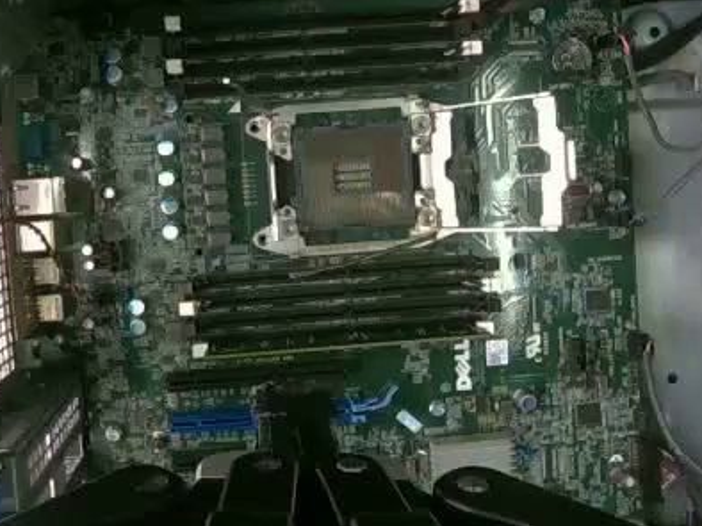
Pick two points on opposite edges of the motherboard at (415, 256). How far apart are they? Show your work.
Physical size ≈ 30.3 cm
Edges: (24, 271), (633, 248)
Size in the image = sqrt((633 - 24)^2 + (271 - 248)^2) = 609 px
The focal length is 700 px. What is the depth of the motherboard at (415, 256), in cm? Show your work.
Distance = focal length * physical size / size in the image = 700 * 30.3 / 609 = 34.8 cm
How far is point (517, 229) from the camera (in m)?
0.341
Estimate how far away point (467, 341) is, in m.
0.355
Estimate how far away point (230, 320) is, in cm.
34.8
